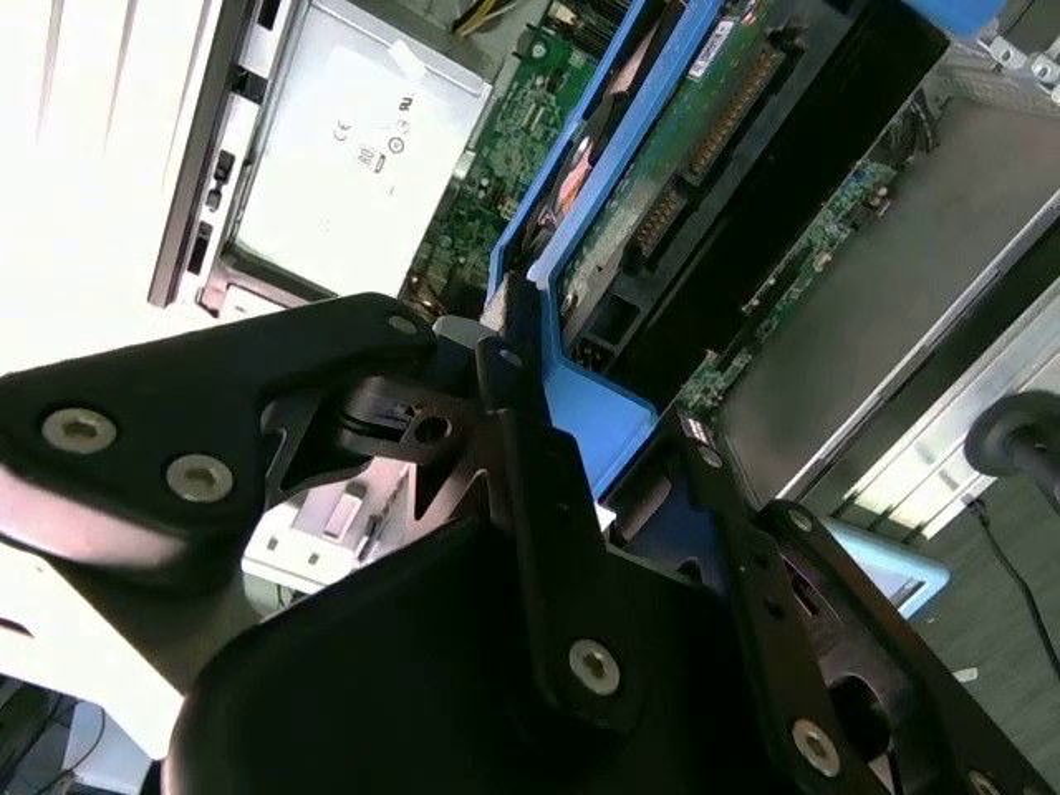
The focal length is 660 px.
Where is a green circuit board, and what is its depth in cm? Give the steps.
Pixel: (554, 73)
Edges: (437, 294), (566, 42)
Apparent size = sqrt((566 - 437)^2 + (294 - 42)^2) = 283 px
Actual size: about 17.4 cm
Depth = focal length * actual size / apparent size = 660 * 17.4 / 283 = 40.6 cm
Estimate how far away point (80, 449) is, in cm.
6.4
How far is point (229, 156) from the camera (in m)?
0.270
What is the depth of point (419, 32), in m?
0.282
